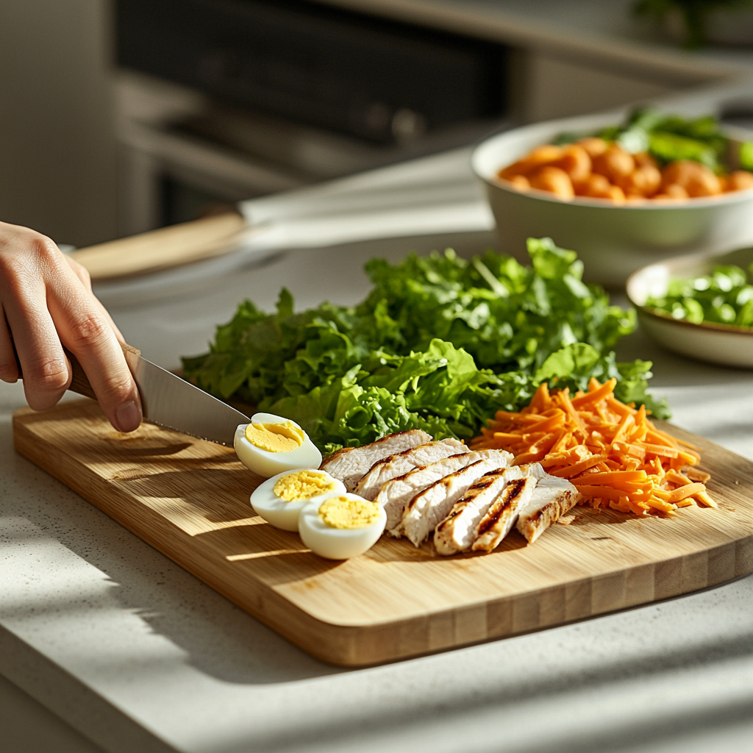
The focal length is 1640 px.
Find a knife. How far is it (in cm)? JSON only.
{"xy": [170, 399], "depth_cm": 95.0}
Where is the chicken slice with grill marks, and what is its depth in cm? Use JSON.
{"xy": [420, 481], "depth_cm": 88.6}
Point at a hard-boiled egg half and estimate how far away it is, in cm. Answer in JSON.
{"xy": [293, 495], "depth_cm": 86.6}
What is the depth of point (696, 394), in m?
1.08
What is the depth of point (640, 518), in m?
0.90
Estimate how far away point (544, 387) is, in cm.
98.4
